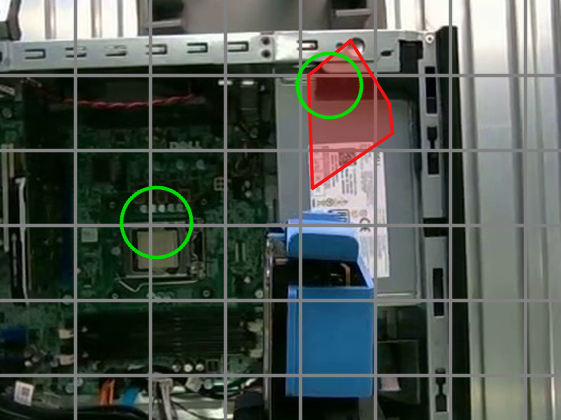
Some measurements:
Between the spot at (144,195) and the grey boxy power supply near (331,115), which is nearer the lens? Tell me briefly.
The grey boxy power supply near (331,115) is in front.
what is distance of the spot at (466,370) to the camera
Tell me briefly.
It's 30.7 cm away.
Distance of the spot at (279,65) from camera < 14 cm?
No
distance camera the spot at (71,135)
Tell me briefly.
I'd estimate 45.0 cm.
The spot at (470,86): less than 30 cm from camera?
No
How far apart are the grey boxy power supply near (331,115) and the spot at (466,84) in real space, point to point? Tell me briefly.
That's roughly 21.4 cm.
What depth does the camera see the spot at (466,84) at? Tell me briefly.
47.6 cm from the camera.
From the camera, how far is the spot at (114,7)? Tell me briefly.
The depth is 46.6 cm.
